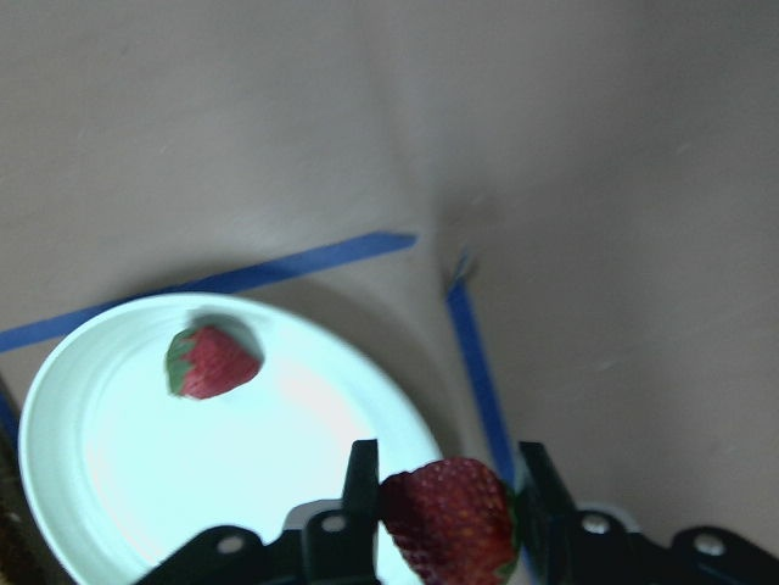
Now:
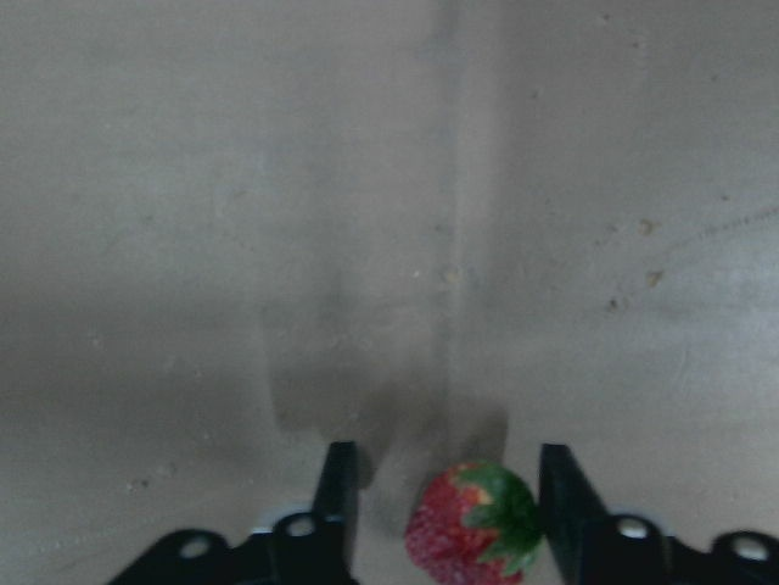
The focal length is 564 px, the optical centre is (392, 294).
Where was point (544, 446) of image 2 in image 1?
on the gripper
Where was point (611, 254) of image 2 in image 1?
out of view
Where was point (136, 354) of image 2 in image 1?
out of view
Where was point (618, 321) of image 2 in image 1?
out of view
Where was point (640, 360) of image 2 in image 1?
out of view
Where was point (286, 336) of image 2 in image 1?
out of view
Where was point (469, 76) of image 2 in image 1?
out of view
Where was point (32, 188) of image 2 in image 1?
out of view
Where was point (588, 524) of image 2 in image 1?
on the gripper
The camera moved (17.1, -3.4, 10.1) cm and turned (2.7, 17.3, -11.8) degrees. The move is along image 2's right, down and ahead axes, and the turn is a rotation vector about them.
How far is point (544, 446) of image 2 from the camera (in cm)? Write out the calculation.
Same point in image 1: it moves with the camera, so can't triangulate
Depth ≈ 15.3 cm
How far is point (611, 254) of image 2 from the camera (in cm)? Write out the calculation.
Same point in image 1: out of view, so can't triangulate
Depth ≈ 14.7 cm
